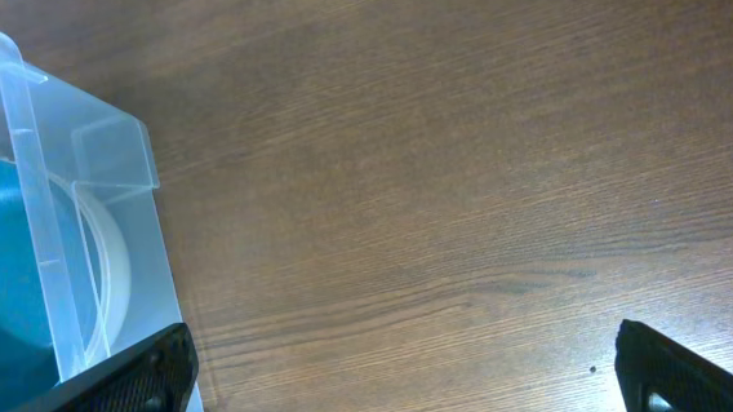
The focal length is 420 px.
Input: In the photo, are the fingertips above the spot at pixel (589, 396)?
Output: yes
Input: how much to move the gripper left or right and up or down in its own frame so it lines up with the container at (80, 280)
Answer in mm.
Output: 197 left; 85 down
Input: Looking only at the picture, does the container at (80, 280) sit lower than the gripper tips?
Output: no
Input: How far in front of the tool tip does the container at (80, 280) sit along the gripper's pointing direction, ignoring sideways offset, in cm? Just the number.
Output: 13.9
